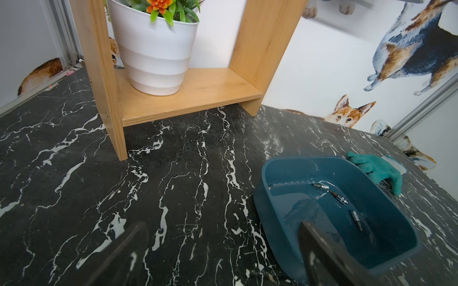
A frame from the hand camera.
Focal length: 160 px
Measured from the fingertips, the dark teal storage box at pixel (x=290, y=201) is 243 mm away.
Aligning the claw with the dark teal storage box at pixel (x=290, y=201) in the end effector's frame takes 123 mm right and 143 mm down.
